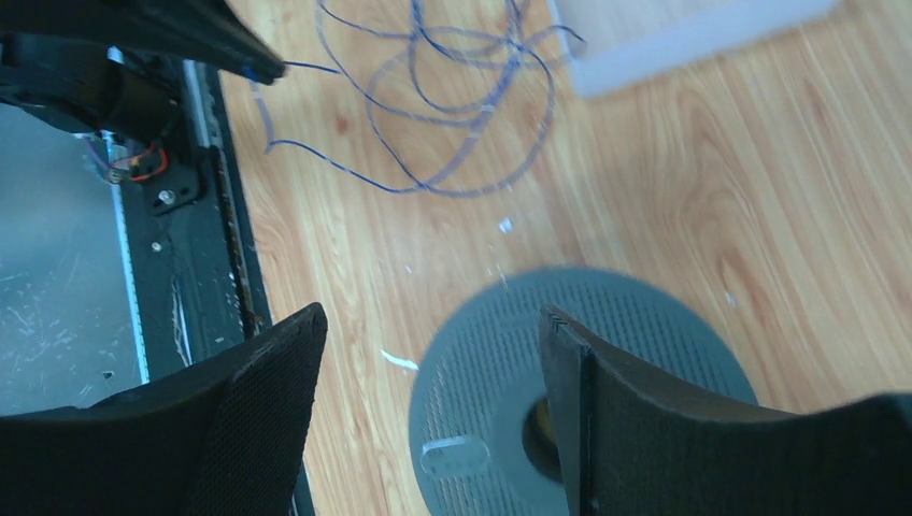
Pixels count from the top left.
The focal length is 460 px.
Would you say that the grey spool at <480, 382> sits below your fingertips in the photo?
yes

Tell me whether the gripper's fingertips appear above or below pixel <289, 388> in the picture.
above

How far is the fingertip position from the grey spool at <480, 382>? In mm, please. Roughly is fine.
147

